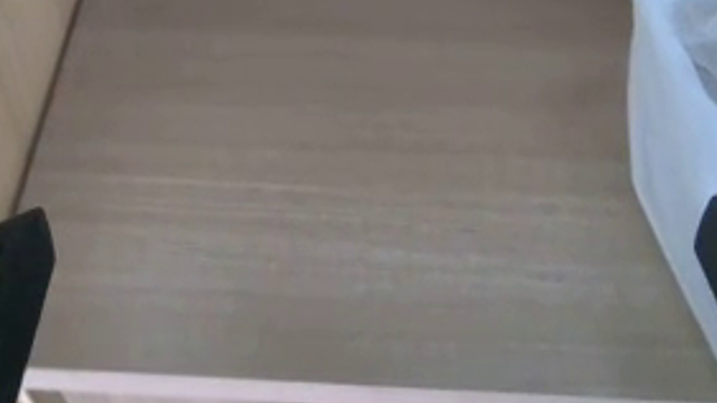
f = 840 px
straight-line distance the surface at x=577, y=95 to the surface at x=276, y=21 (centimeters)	21.1
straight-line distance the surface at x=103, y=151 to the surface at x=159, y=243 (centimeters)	8.1
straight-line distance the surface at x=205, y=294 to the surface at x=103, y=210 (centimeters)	8.6
